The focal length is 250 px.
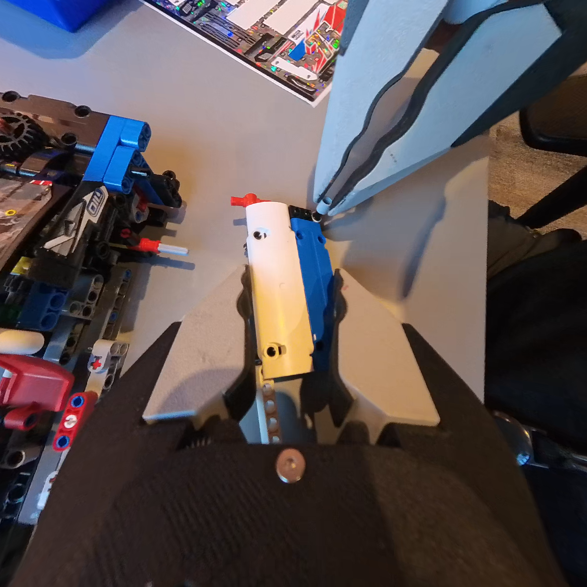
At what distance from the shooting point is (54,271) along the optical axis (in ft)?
0.283

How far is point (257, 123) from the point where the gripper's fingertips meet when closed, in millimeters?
118

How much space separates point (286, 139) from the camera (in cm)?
18.1

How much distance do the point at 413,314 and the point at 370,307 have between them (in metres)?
0.073

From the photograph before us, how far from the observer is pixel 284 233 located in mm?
140

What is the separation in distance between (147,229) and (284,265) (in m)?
0.092

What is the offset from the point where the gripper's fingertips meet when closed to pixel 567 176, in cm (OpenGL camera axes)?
(122.0, 50.5, -94.2)

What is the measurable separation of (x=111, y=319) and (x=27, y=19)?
0.249 meters

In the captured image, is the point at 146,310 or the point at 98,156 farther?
the point at 146,310

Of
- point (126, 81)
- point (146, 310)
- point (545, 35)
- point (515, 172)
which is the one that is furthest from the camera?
point (515, 172)

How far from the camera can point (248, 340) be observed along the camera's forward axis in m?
0.087

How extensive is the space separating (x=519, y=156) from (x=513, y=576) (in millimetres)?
1578

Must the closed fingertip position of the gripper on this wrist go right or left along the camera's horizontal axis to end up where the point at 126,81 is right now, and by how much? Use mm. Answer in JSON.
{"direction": "left", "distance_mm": 122}

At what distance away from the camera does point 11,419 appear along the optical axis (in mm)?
99

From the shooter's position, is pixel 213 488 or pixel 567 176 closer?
pixel 213 488

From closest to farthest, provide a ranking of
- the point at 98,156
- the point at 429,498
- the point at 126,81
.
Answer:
the point at 429,498 < the point at 98,156 < the point at 126,81

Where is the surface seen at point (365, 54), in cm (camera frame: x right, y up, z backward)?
(2.8, 9.5, -9.8)

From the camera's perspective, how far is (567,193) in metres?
0.327

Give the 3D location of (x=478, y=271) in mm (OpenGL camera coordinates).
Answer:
(127, 15, -169)

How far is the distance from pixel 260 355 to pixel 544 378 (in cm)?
16.9

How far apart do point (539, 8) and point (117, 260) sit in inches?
8.30

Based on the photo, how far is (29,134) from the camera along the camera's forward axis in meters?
0.103

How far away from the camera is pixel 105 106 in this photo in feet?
0.569

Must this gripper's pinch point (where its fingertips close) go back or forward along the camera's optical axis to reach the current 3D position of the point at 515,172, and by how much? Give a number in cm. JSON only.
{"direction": "forward", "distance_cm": 91.8}

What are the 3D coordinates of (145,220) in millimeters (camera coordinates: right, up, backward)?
(-91, 45, -151)

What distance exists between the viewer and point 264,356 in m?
0.119
